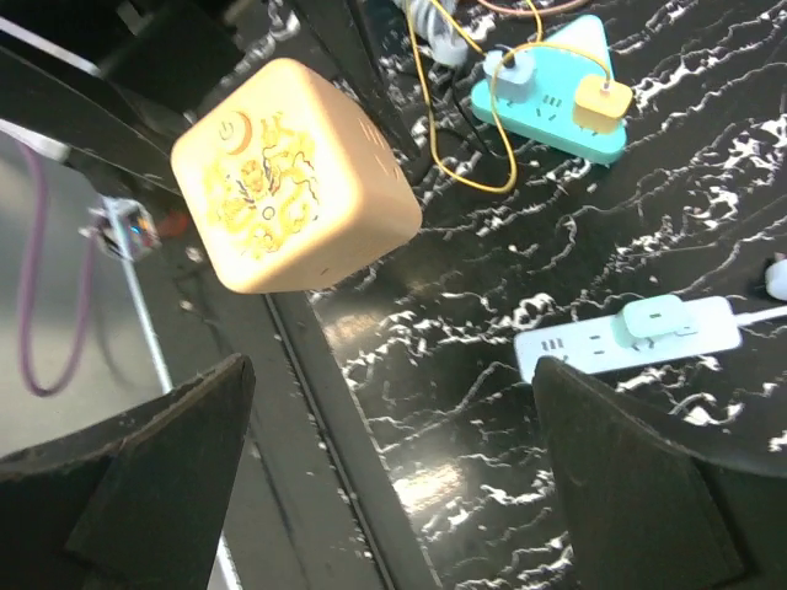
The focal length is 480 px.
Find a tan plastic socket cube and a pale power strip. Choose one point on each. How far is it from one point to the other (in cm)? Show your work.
Tan plastic socket cube: pixel (299, 196), depth: about 14.0 cm
Pale power strip: pixel (701, 326), depth: about 38.4 cm
Difference across the image: about 27.7 cm
Depth difference = 38.4 - 14.0 = 24.4 cm
Straight-line distance = sqrt(difference across the image^2 + depth difference^2) = sqrt(27.7^2 + 24.4^2) = 36.9 cm
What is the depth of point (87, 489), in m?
0.070
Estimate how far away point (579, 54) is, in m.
0.436
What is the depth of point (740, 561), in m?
0.061
